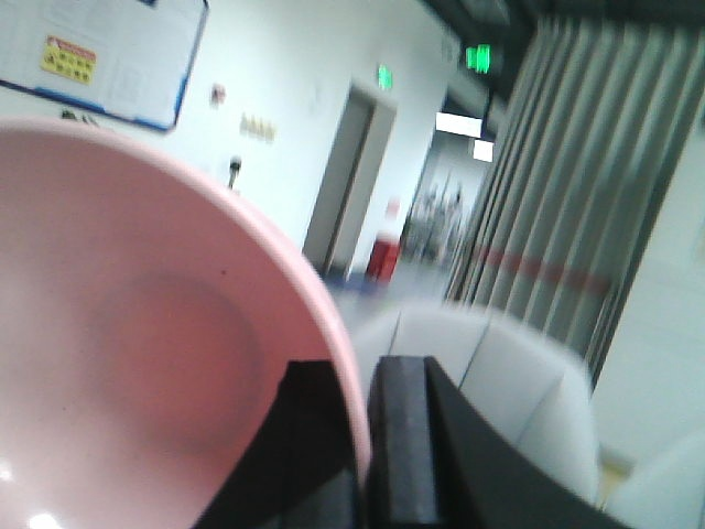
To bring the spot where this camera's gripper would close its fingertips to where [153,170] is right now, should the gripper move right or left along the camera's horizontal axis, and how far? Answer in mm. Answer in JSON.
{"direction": "left", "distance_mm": 47}

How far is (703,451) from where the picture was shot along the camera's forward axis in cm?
76.4

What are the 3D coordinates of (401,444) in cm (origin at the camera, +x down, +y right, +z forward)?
(3.0, 0.8, 8.4)

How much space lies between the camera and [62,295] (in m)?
0.154

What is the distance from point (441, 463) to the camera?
82 mm

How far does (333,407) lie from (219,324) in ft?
0.231

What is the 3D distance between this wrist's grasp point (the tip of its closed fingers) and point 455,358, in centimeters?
88.2

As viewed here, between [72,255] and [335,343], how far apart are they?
92 mm

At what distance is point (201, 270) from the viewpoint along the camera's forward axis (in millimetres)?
149

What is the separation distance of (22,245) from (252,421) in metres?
0.078

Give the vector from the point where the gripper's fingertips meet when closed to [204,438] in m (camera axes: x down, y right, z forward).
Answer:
(0.023, -0.045, 0.044)

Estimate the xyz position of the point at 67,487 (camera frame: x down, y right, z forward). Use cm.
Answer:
(6.7, -8.0, 15.5)

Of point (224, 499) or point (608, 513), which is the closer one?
point (224, 499)

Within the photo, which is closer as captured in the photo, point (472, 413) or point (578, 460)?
point (472, 413)

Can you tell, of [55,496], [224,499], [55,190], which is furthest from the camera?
[55,496]

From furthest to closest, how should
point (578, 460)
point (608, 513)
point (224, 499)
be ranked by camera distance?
point (578, 460), point (608, 513), point (224, 499)

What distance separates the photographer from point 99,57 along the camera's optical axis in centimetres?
331.2

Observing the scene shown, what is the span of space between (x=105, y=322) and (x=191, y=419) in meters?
0.038

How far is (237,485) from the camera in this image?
0.247 ft

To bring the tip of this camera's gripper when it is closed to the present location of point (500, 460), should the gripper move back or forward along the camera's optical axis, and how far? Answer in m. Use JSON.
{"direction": "back", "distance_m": 0.038}

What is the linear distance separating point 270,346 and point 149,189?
53 millimetres

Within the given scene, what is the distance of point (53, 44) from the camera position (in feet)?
10.322

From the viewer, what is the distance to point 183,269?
15.0cm

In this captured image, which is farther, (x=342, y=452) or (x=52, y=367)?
(x=52, y=367)

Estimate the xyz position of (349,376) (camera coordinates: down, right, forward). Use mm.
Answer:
(22, 0, 94)

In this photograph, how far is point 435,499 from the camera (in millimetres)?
77

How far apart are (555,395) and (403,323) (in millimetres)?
280
